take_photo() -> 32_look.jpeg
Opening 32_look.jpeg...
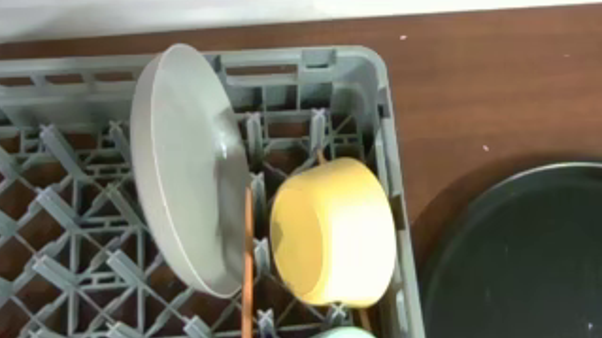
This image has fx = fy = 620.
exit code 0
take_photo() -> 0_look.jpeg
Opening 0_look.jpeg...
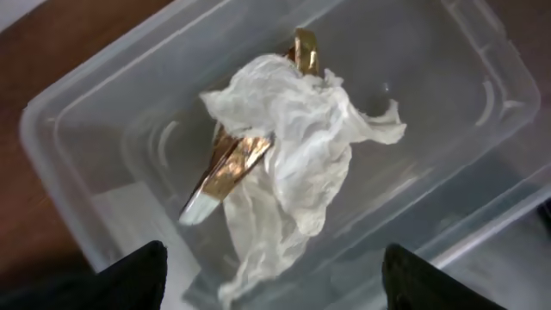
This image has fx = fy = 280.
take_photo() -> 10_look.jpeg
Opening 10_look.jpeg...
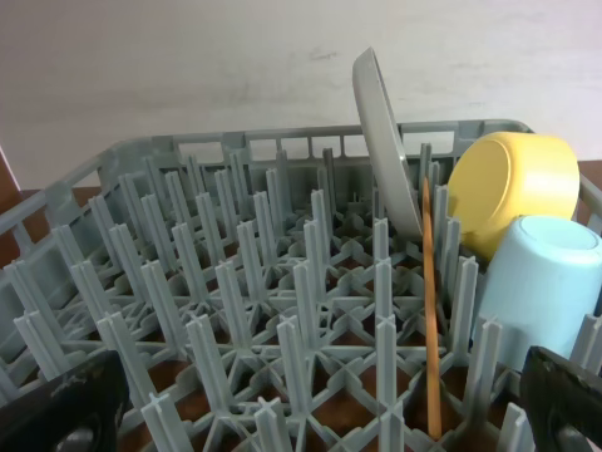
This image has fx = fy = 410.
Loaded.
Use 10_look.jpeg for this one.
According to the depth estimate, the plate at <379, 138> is 29.5 centimetres from the camera.
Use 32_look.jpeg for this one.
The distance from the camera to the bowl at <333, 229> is 42.6 centimetres.
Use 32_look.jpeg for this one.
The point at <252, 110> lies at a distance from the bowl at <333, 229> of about 19.3 centimetres.
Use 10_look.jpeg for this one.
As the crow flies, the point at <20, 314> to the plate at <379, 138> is 32.7 centimetres.
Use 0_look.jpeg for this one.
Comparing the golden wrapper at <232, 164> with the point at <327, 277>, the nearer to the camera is the golden wrapper at <232, 164>.
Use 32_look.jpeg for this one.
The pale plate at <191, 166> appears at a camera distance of 49.4 centimetres.
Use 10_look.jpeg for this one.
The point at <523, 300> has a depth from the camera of 23.6 centimetres.
